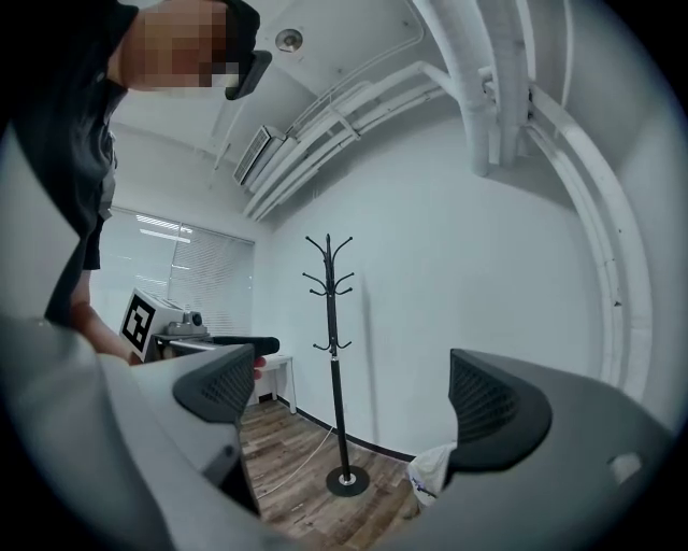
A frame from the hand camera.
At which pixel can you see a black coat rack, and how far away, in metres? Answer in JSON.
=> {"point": [334, 356], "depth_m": 0.89}
